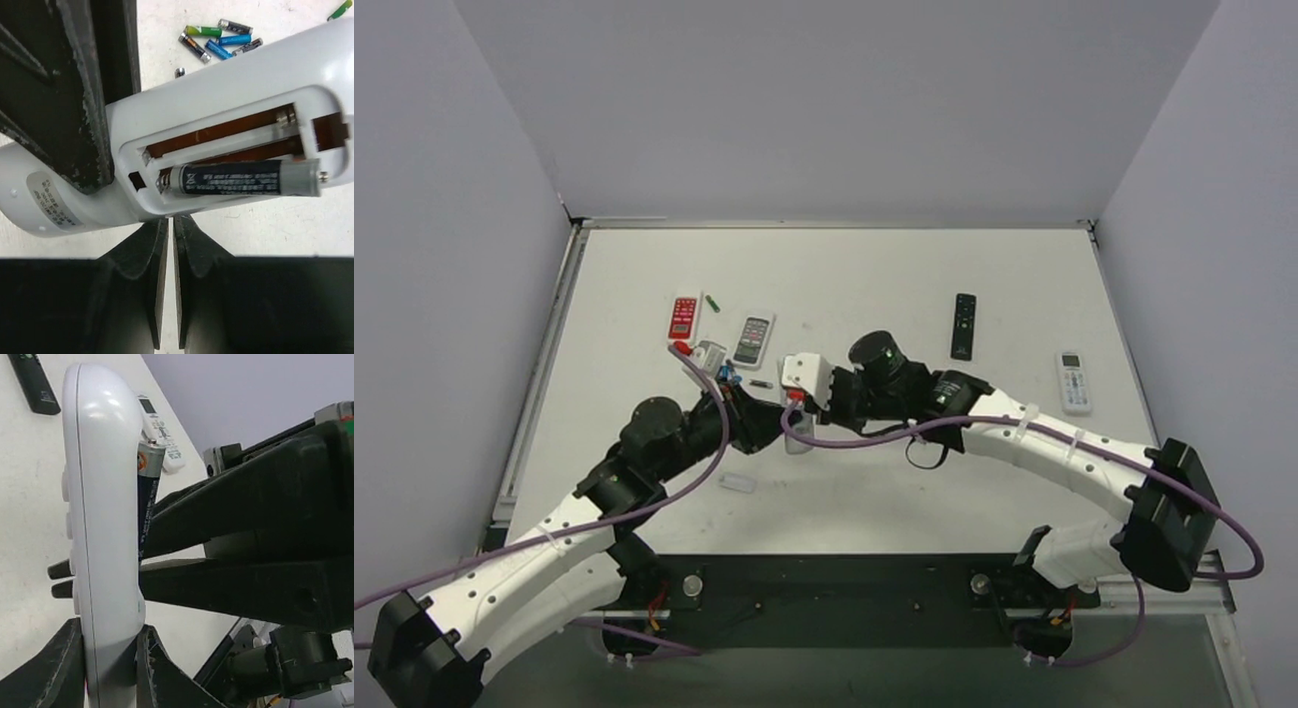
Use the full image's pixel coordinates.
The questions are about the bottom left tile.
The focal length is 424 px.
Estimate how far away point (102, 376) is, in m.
0.104
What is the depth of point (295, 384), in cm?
65.1
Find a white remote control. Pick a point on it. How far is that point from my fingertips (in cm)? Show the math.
Where the fingertips would meet: at (110, 632), depth ≈ 14.9 cm
White remote control: at (100, 483), depth ≈ 10.9 cm
Ahead = object depth − fingertip depth = 10.9 − 14.9 = -4.0 cm
Right of the fingertips ≈ -0.1 cm
Down from the fingertips ≈ -4.3 cm
Distance = √(ahead² + right² + down²) = √((-4.0)² + (-0.1)² + (-4.3)²) = 5.9 cm
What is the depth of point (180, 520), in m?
0.153
